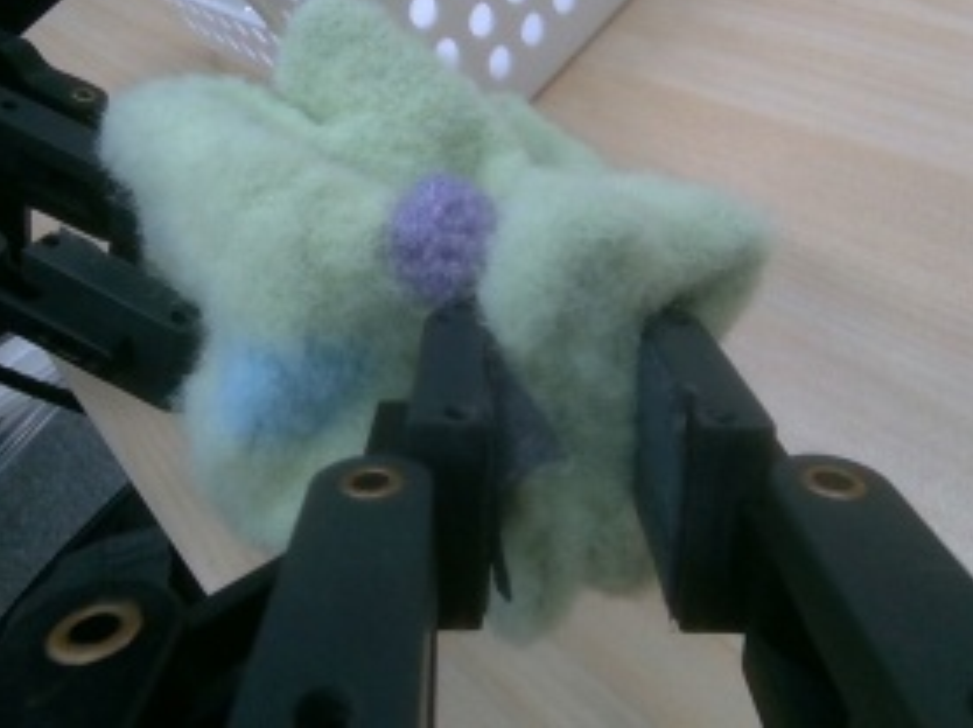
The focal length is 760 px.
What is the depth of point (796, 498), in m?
0.067
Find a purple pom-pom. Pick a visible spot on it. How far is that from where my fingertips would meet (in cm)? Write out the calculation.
Where the fingertips would meet: at (545, 352), depth ≈ 11.2 cm
Purple pom-pom: at (442, 225), depth ≈ 9.0 cm
Ahead = object depth - fingertip depth = 9.0 - 11.2 = -2.2 cm
Right of the fingertips ≈ -1.4 cm
Down from the fingertips ≈ -1.6 cm
Straight-line distance = sqrt(ahead^2 + right^2 + down^2) = sqrt((-2.2)^2 + (-1.4)^2 + (-1.6)^2) = 3.1 cm
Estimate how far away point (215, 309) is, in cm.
10.5
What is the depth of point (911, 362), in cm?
15.5
